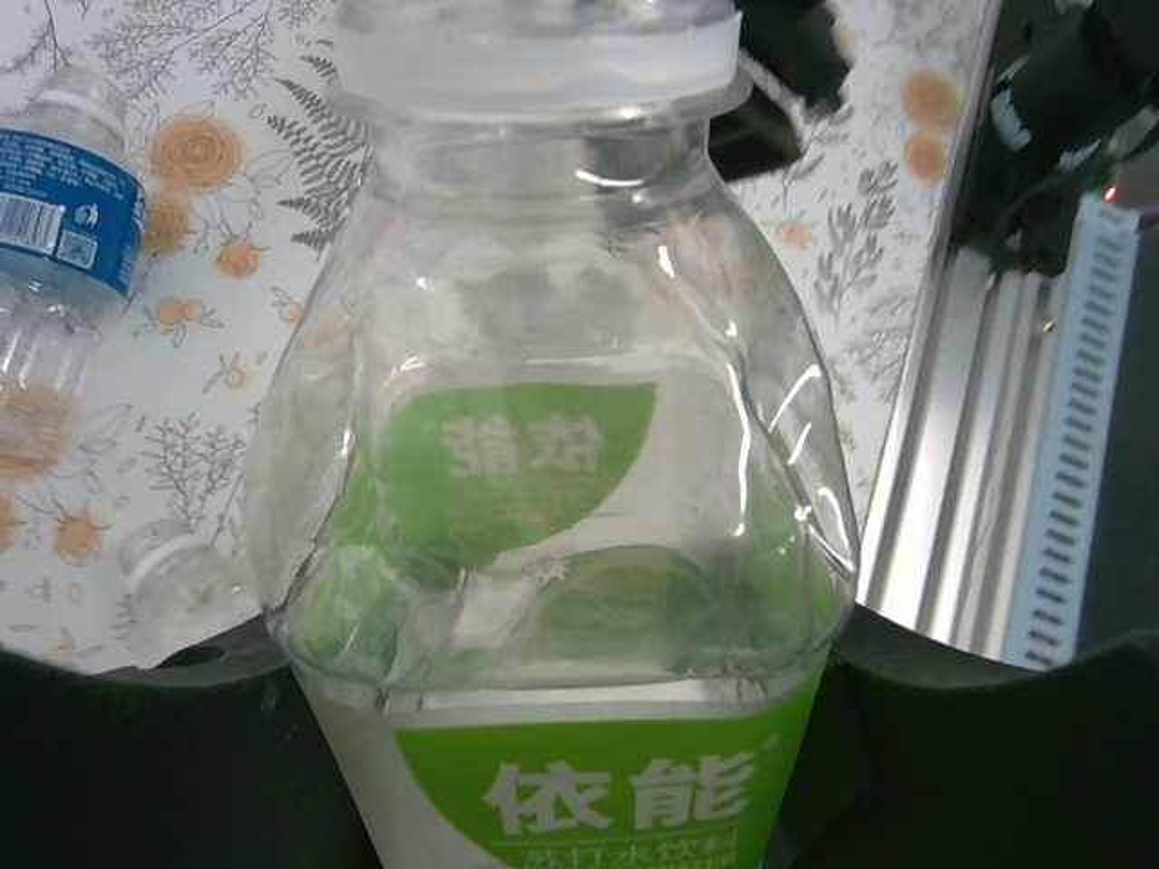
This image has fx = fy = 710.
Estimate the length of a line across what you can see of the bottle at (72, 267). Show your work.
Actual size ≈ 16.3 cm
Edges: (72, 67), (72, 424)
Size in the image = 424 - 67 = 357 px
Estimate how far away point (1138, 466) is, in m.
0.398
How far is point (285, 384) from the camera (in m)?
0.316
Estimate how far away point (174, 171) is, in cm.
33.1
